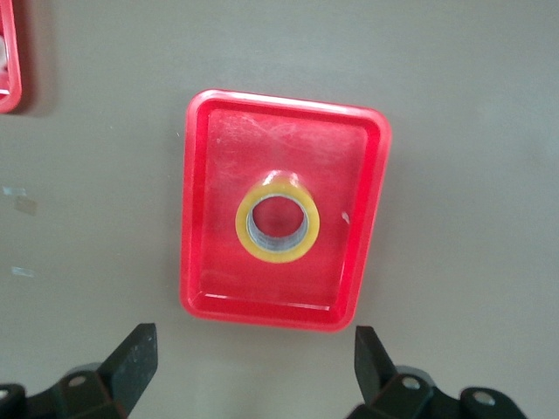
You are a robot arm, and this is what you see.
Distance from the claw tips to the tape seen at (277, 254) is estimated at 12 in.
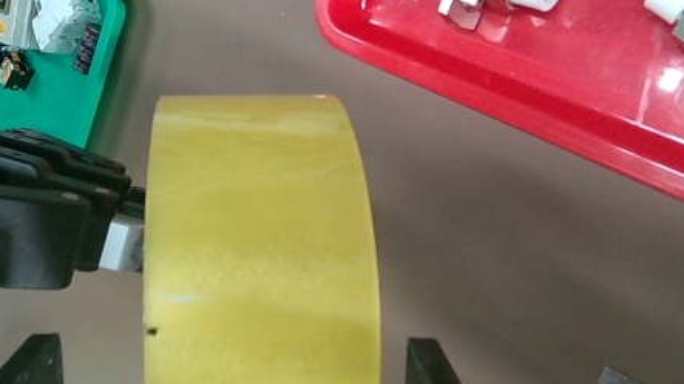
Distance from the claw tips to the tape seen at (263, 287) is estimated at 2 in.
